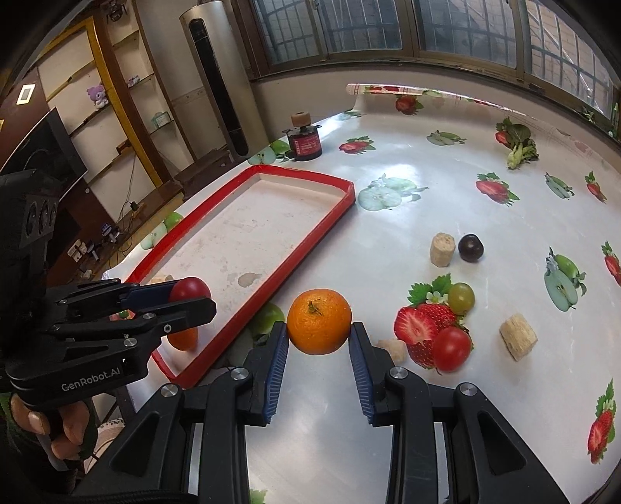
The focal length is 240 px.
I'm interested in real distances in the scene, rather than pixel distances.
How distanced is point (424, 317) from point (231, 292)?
197 mm

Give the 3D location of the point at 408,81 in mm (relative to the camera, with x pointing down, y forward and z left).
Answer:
(-1026, 947, -507)

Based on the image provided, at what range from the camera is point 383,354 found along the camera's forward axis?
0.094m

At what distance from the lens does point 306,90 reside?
140.6 centimetres

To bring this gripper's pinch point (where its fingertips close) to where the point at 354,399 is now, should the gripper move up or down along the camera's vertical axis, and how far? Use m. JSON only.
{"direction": "down", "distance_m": 0.065}

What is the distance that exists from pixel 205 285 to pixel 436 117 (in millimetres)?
604

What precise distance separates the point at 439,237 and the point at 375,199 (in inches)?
4.80

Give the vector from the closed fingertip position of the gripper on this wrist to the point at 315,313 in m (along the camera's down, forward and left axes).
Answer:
(-0.015, -0.018, 0.002)

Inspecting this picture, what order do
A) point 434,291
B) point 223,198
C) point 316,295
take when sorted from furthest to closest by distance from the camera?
1. point 223,198
2. point 434,291
3. point 316,295

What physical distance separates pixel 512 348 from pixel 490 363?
23mm

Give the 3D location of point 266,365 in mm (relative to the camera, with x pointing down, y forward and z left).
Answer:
(38, 85, 19)

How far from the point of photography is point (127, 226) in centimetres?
141.5

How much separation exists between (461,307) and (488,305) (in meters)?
0.041

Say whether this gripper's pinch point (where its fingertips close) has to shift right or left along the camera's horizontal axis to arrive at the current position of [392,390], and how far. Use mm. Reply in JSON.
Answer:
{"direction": "right", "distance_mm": 26}

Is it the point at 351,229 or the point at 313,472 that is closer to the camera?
the point at 313,472

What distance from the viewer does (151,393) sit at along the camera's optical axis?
0.182 meters

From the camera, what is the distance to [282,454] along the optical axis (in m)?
0.141

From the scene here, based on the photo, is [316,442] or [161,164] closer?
[316,442]

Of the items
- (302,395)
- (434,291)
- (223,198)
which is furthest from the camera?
(223,198)

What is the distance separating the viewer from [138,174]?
1504mm

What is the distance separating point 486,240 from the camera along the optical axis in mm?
224

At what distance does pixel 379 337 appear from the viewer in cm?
19.0

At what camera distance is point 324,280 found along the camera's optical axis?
0.238 metres

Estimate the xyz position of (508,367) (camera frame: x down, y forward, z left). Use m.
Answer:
(0.086, 0.141, -0.164)

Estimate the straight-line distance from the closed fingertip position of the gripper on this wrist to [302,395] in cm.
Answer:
8.0

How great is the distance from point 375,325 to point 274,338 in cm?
11.7
